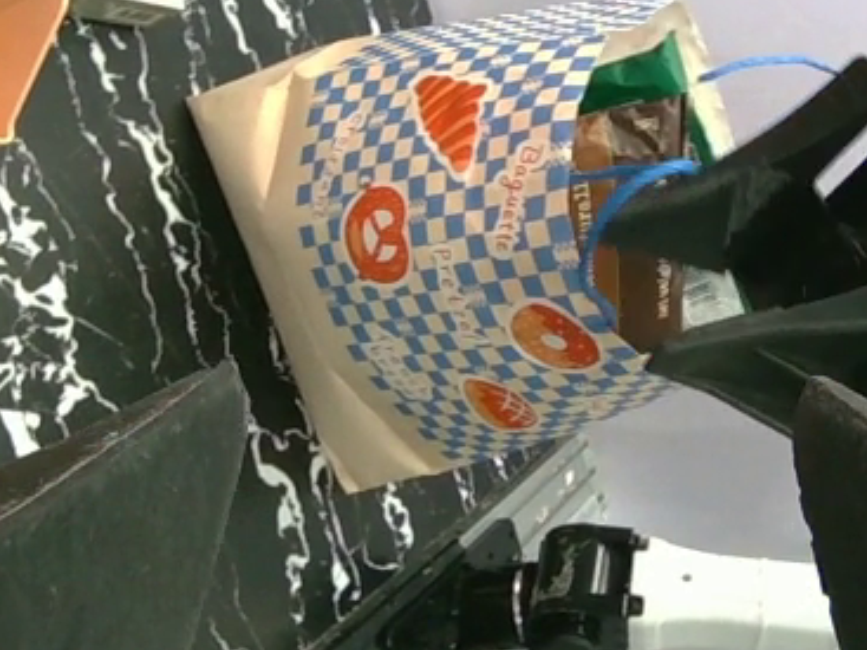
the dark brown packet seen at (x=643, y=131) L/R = right
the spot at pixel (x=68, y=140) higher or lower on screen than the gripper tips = higher
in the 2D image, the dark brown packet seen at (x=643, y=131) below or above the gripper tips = above
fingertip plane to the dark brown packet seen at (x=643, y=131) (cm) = 27
